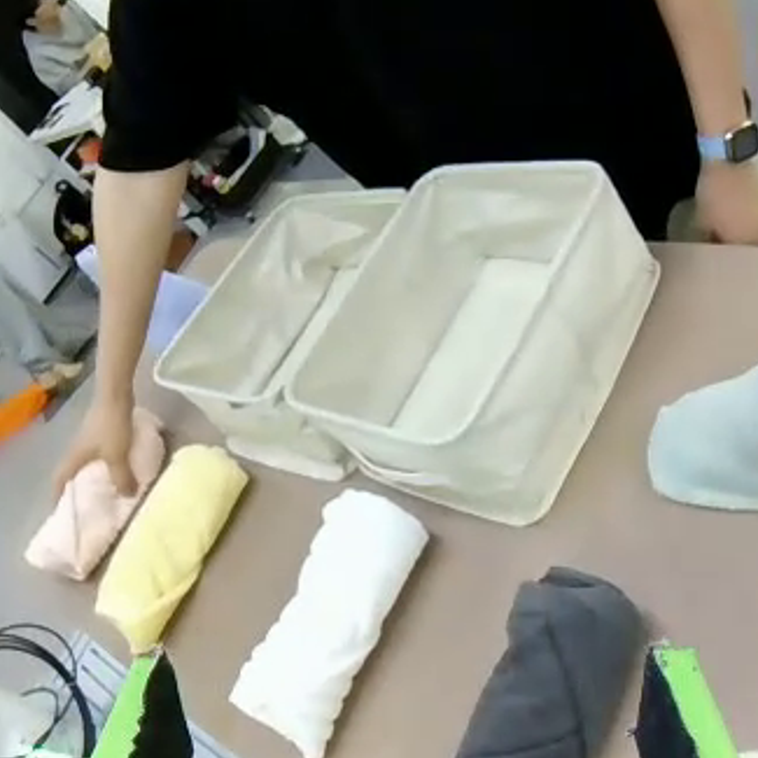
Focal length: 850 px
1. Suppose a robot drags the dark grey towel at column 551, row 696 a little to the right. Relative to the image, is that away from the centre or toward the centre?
away from the centre
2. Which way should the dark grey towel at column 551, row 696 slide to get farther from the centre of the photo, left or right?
right
